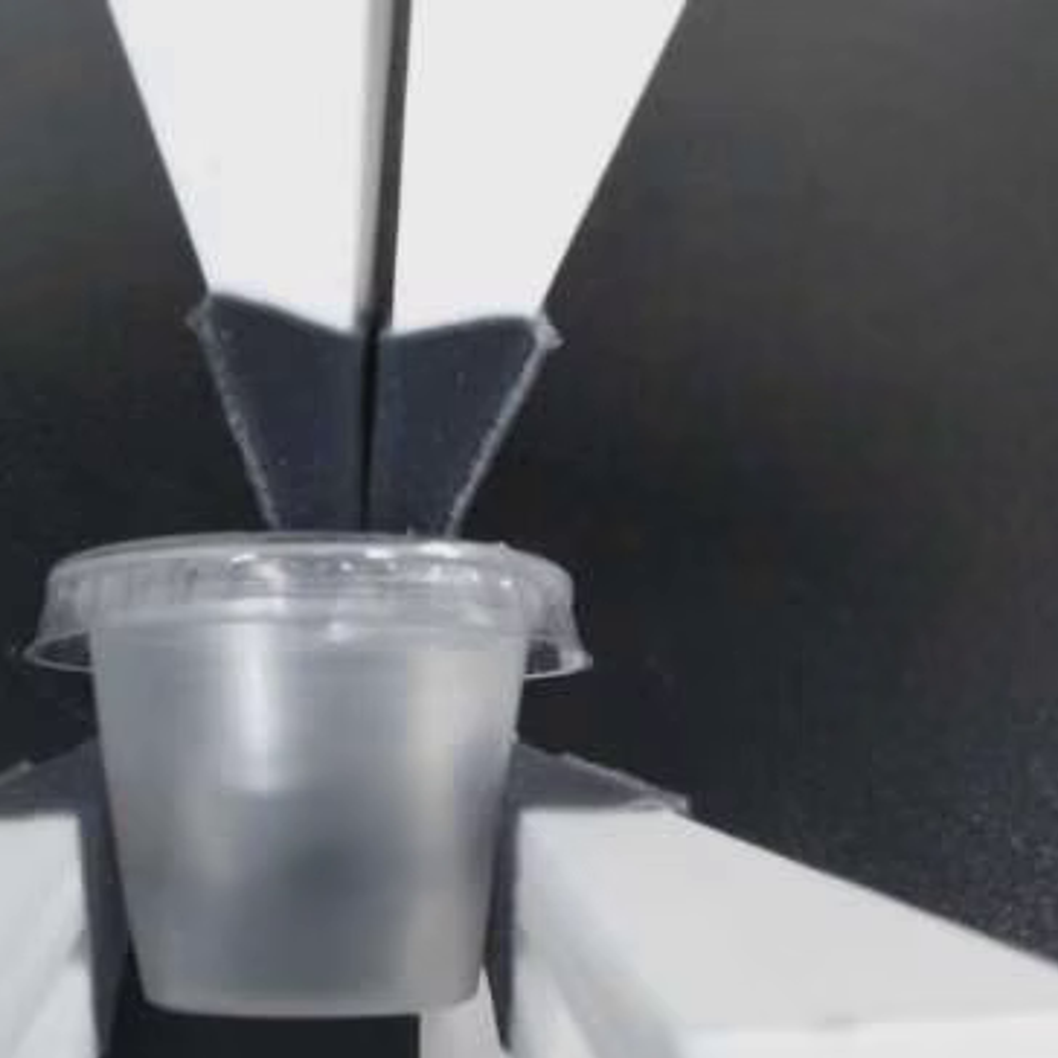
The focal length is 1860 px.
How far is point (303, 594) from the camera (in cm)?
10.5
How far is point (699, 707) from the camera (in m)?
0.172
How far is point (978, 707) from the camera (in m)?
0.172
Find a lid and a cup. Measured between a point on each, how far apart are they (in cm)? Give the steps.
Lid: at (437, 582), depth ~ 10.7 cm
Cup: at (303, 690), depth ~ 10.6 cm
Offset in the image plane ~ 1.0 cm
Depth offset = 10.7 - 10.6 = 0.1 cm
Total distance = sqrt(offset in the image plane**2 + depth offset**2) = sqrt(1.0**2 + 0.1**2) = 1.0 cm
